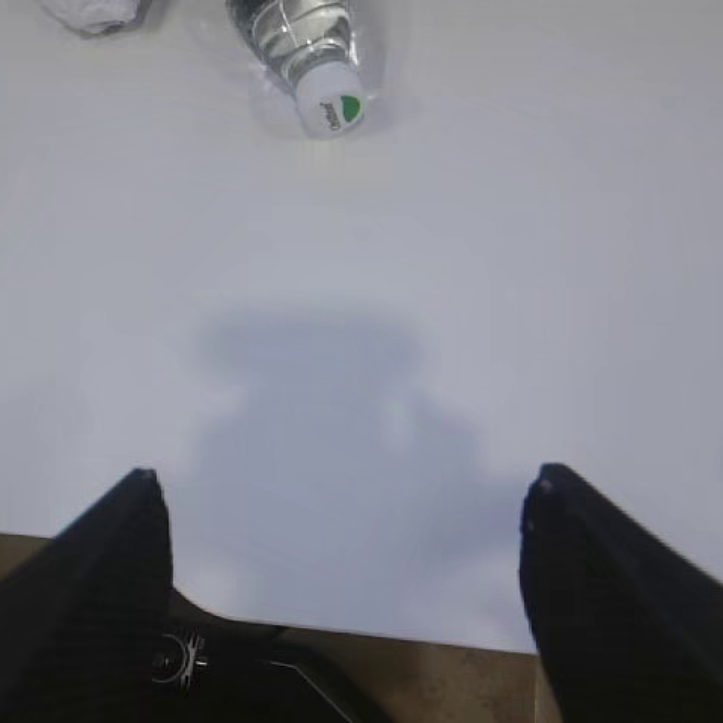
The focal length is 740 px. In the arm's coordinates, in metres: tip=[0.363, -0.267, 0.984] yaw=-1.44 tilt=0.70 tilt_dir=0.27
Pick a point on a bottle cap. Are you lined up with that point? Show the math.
Bottle cap: pixel (330, 94)
Going straight down, the gripper lands at: (388, 513)
Offset right in the image ≈ -0.020 m
Offset up in the image ≈ 0.189 m
Image right, in the arm's axes = (cos(yaw), sin(yaw)) = (cos(-1.44), sin(-1.44)) = (0.130, -0.991)
Image up, in the arm's axes = (-sin(yaw), cos(yaw)) = (0.991, 0.130)
Move = offset right × image right + offset up × image up = -0.020 × (0.130, -0.991) + 0.189 × (0.991, 0.130) = (0.185, 0.044) m
Goal = tip + move = (0.363, -0.267) + (0.185, 0.044) = (0.548, -0.223) m
Distance to move = √(0.185² + 0.044²) = 0.190 m
Lined up (within 0.02 m)? 0.190 ≥ 0.02, so no
